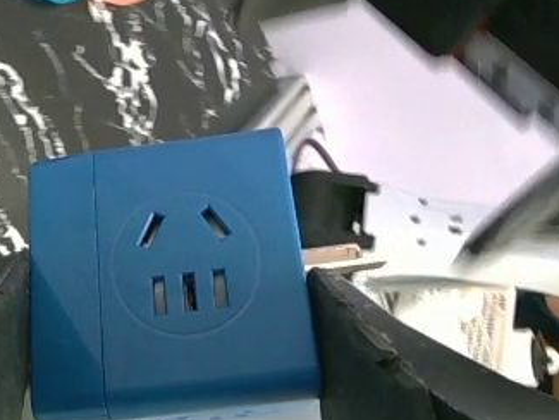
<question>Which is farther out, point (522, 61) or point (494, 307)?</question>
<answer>Point (494, 307)</answer>
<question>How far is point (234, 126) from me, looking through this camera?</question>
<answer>68.2 cm</answer>
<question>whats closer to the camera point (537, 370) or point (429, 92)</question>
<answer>Point (429, 92)</answer>
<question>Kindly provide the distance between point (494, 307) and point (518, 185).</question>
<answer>58.9 cm</answer>
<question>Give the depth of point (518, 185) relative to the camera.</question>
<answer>83.8 cm</answer>
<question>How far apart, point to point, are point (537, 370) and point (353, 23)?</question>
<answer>98.4 cm</answer>
